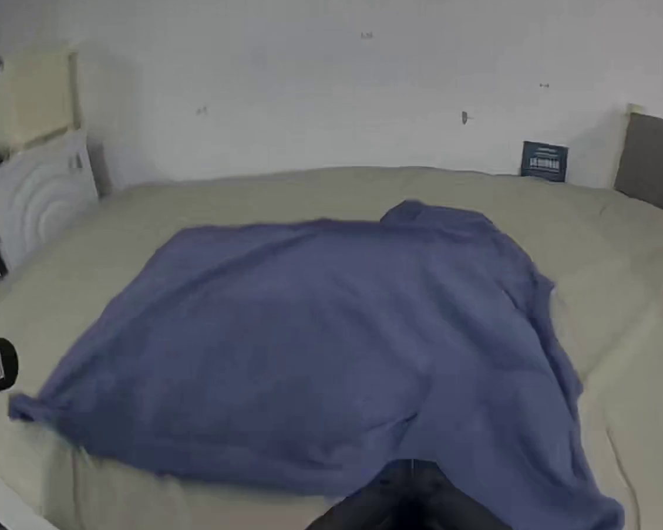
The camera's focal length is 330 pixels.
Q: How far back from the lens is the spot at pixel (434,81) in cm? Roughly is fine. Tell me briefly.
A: 99 cm, roughly.
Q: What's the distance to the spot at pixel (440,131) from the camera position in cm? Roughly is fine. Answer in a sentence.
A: Its depth is about 107 cm.
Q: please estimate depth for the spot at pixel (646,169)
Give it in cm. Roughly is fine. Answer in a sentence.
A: The depth is 68 cm.
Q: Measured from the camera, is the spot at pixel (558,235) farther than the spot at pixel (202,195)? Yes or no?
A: No
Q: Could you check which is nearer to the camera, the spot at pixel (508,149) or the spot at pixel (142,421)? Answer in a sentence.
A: Pretty sure it's the spot at pixel (142,421).
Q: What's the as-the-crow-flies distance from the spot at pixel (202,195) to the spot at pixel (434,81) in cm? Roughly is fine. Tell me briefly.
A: 82 cm or so.
